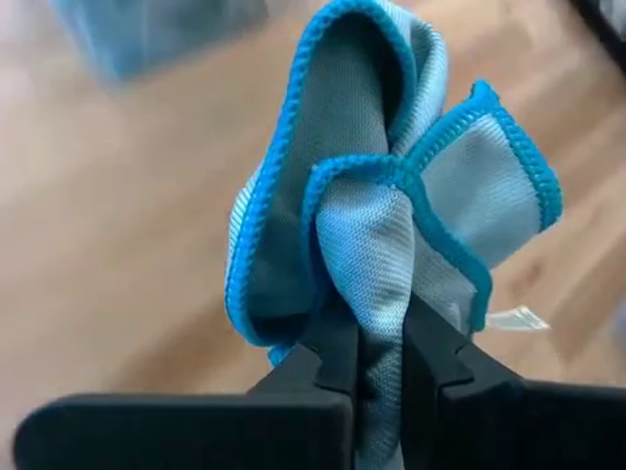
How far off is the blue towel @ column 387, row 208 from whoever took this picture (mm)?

Looks like 96 mm.

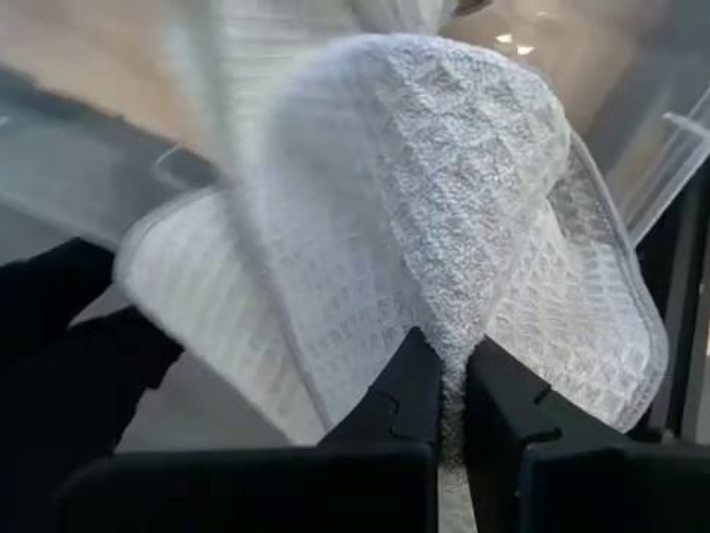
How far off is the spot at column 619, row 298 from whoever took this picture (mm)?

Looks like 134 mm.

